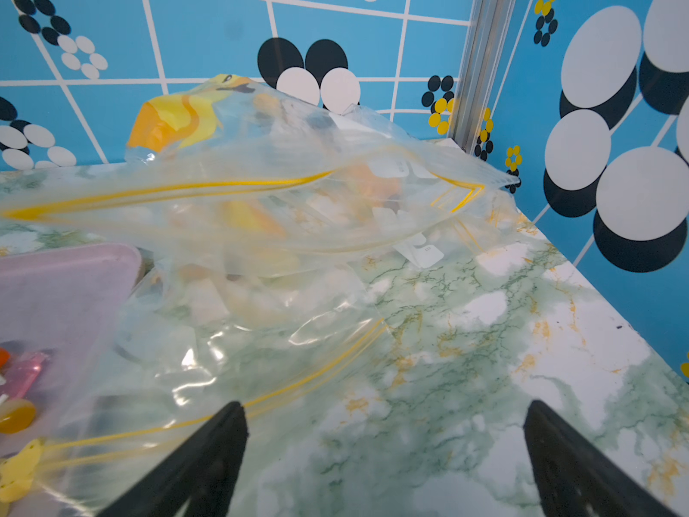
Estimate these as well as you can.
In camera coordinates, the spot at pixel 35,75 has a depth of 34.6 cm.
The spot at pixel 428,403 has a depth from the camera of 17.5 cm.
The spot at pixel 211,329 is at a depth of 21.1 cm.
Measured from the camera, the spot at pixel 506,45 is 36.4 cm away.
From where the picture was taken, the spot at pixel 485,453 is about 15.6 cm away.
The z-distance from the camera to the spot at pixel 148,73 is 35.9 cm.
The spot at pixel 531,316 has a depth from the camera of 21.4 cm.
